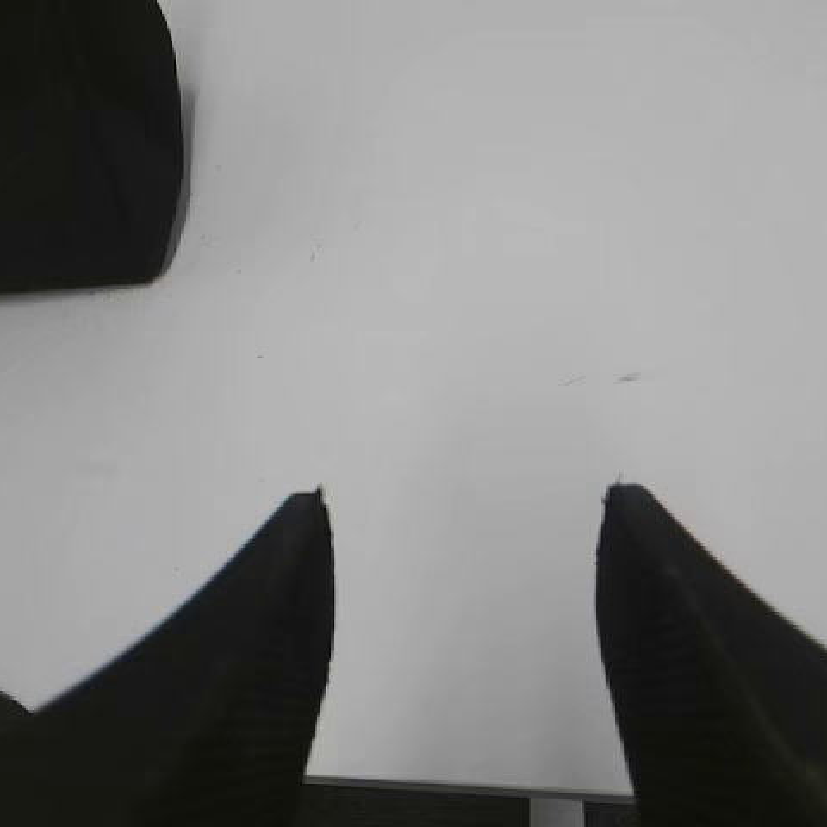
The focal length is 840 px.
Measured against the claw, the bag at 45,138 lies left.
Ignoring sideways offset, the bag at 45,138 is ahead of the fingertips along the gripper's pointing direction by 25.2 cm.
